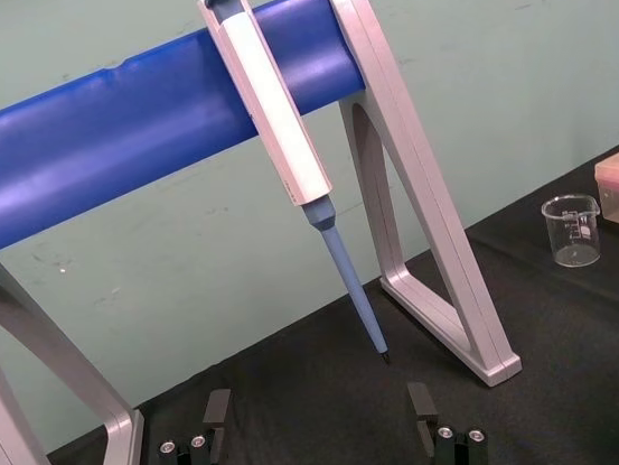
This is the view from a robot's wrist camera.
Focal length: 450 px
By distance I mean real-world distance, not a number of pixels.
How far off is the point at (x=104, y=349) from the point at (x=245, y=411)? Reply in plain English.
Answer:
The point at (x=245, y=411) and the point at (x=104, y=349) sit about 16.1 inches from each other.
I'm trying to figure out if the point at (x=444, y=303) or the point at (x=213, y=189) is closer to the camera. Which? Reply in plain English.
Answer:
In the comparison between the point at (x=444, y=303) and the point at (x=213, y=189), the closer to the camera is the point at (x=444, y=303).
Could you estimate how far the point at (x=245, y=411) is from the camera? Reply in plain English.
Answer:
The point at (x=245, y=411) is at a depth of 13.5 inches.
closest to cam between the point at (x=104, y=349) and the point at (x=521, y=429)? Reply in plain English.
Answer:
Measured from the camera, the closer of the point at (x=104, y=349) and the point at (x=521, y=429) is the point at (x=521, y=429).
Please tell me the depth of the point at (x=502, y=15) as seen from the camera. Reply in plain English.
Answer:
The point at (x=502, y=15) lies at roughly 28.1 inches from the camera.
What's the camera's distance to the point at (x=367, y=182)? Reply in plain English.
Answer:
From where the picture was taken, the point at (x=367, y=182) is about 13.1 inches away.
